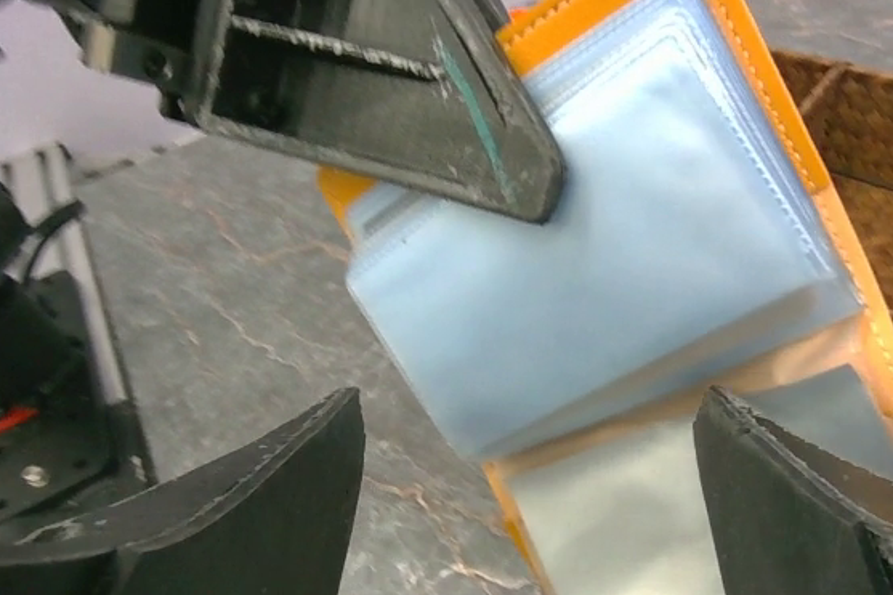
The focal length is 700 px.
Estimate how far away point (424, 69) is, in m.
0.141
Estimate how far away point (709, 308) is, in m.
0.134
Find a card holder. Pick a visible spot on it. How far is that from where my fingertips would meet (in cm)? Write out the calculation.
Where the fingertips would meet: pixel (529, 401), depth: about 15.0 cm
Card holder: pixel (678, 247), depth: about 13.2 cm
Forward = object depth - fingertip depth = 13.2 - 15.0 = -1.8 cm
Right of the fingertips: about 2.9 cm
Down from the fingertips: about -3.1 cm
Distance = sqrt(forward^2 + right^2 + down^2) = sqrt((-1.8)^2 + 2.9^2 + (-3.1)^2) = 4.6 cm
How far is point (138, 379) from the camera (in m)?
0.416
